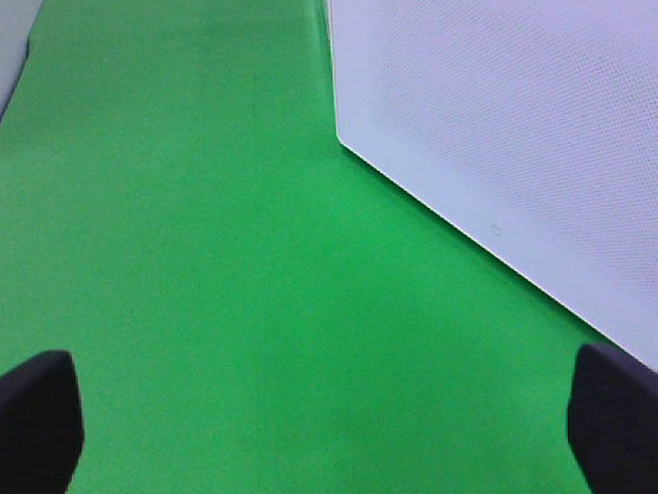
Query: Compare the depth of the spot at pixel 583,108 and the spot at pixel 73,118. Which is farther?
Result: Looks like the spot at pixel 73,118.
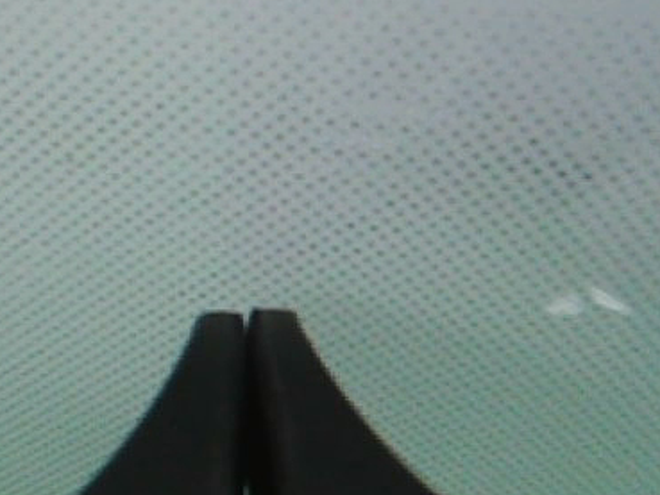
Query: Compare the depth of the spot at pixel 294,354 and the spot at pixel 151,465. Which is farther?
Result: Looks like the spot at pixel 294,354.
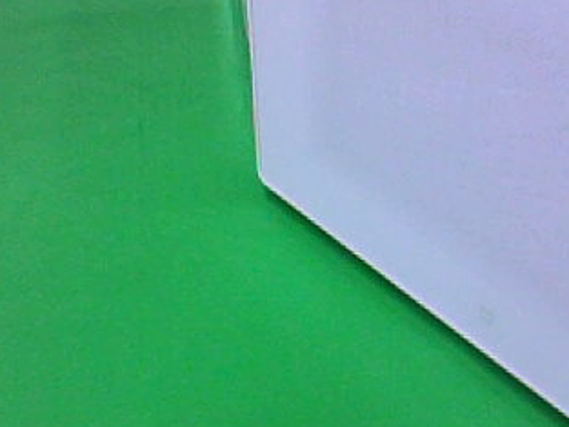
Query: Compare the depth of the spot at pixel 282,262 and the spot at pixel 189,91. Which is farther?
Result: Looks like the spot at pixel 189,91.
